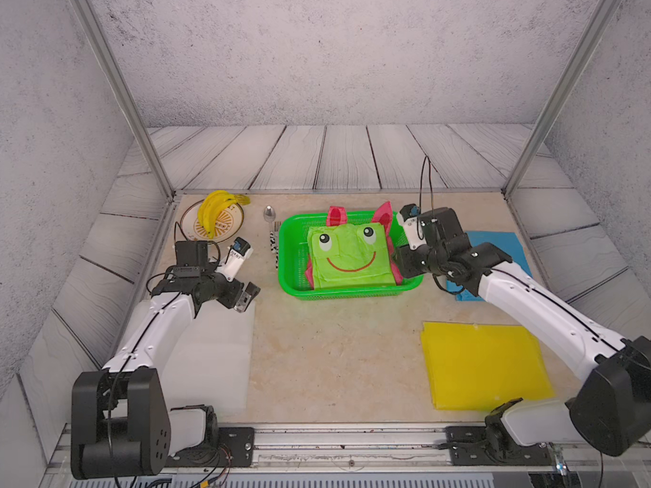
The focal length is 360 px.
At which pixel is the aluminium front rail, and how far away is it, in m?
(403, 446), 0.757 m
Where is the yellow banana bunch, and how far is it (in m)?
(215, 201), 1.123 m
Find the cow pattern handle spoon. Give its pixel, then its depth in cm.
(270, 214), 115.9 cm
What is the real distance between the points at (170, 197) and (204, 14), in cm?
63.6
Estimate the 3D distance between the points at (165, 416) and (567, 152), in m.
1.105
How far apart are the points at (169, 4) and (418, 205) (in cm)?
73.0
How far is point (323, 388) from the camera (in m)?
0.828
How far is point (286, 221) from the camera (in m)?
1.032
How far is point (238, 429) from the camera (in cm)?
76.5
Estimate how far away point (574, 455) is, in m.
0.743
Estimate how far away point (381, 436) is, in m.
0.760
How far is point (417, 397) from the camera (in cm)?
81.5
